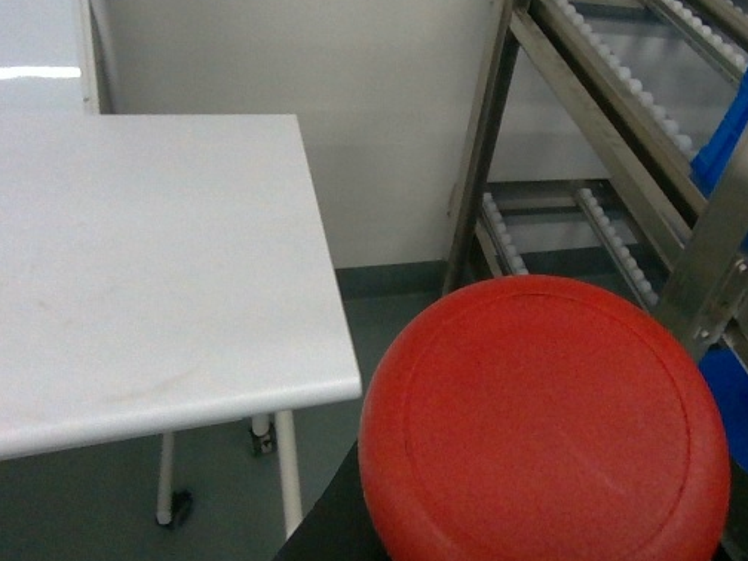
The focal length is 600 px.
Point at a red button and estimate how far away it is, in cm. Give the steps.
Position in the image: (546, 425)
Opposite edges: (361, 422), (722, 422)
Size in pixels = 722 − 361 = 361 px
Real size ≈ 3.9 cm
Distance = focal length × real size ÷ size in pixels = 600 × 3.9 ÷ 361 = 6.5 cm
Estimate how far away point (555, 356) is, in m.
0.065
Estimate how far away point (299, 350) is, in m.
0.531
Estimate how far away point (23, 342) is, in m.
0.489
